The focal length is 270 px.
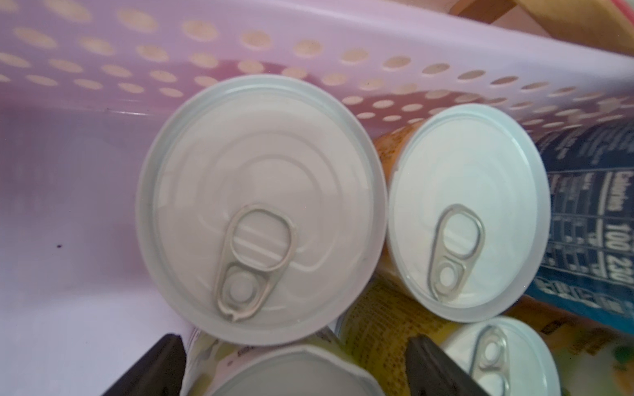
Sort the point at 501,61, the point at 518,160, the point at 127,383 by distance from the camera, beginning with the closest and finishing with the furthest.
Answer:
the point at 127,383, the point at 501,61, the point at 518,160

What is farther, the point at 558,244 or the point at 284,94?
the point at 558,244

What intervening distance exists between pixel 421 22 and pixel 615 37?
5.46 inches

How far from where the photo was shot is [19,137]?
105 mm

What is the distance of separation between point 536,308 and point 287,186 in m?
0.160

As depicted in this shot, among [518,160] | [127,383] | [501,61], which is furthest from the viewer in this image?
[518,160]

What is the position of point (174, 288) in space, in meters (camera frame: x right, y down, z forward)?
(-0.040, 0.024, 0.074)

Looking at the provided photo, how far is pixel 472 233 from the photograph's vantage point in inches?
4.26

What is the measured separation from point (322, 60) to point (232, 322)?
7.9 centimetres

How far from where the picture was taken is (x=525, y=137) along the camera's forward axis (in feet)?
0.375

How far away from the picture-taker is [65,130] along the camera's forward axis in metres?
0.111

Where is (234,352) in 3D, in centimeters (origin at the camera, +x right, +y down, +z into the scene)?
(-2.7, 4.6, 8.6)

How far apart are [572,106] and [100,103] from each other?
0.202m

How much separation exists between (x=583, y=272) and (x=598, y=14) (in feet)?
0.379

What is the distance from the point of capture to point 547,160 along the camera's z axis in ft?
0.420

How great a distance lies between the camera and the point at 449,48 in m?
0.082

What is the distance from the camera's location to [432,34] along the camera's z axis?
78 millimetres

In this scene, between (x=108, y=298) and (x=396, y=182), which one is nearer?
(x=396, y=182)

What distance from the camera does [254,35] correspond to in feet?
0.238

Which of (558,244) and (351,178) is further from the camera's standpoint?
(558,244)

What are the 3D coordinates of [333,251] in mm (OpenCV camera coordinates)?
(5, 16, 89)

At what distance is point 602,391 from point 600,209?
7.0cm

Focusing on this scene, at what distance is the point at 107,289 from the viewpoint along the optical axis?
0.387 feet
